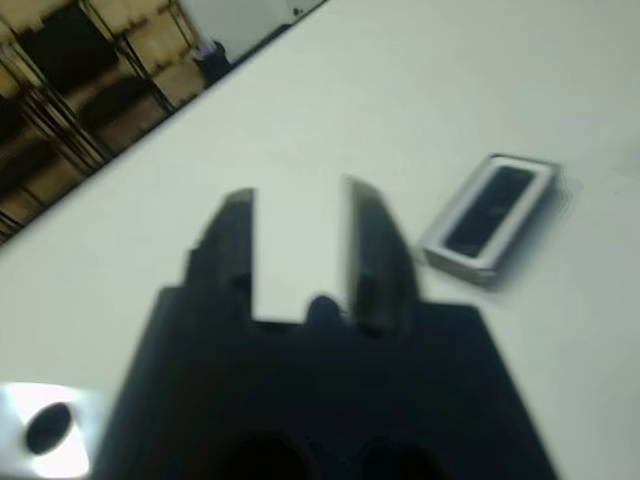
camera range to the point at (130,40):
2156 mm
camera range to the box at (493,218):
257 mm
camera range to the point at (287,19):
2501 mm
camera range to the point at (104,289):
401 mm
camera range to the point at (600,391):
195 mm
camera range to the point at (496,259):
239 mm
